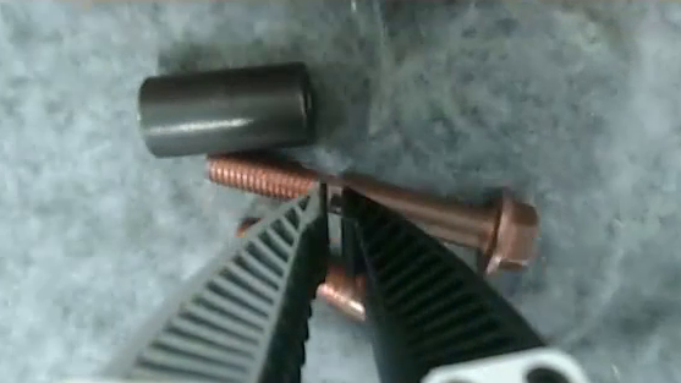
What gripper opening do I need for the loose sleeve @ (225, 108), in mm? Tell me briefly.
Answer: Looks like 19 mm.
What's the overall length of the loose sleeve @ (225, 108), in mm? Tell me briefly.
Answer: Looks like 40 mm.
